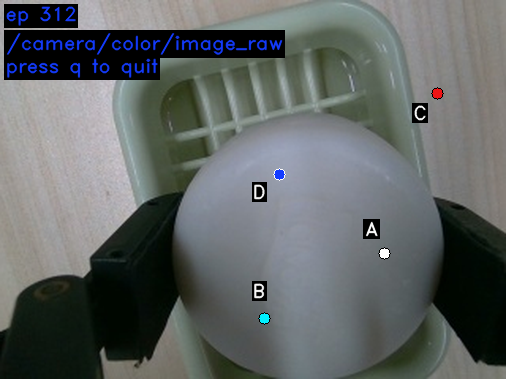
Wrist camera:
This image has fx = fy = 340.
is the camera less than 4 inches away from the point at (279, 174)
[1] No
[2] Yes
2
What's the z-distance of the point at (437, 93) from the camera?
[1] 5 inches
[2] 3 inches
1
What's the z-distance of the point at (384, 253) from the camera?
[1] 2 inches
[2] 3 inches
2
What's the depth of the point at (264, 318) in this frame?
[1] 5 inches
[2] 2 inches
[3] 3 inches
3
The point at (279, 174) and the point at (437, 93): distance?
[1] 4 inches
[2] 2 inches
1
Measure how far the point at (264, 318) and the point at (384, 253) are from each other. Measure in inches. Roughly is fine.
1 inch.
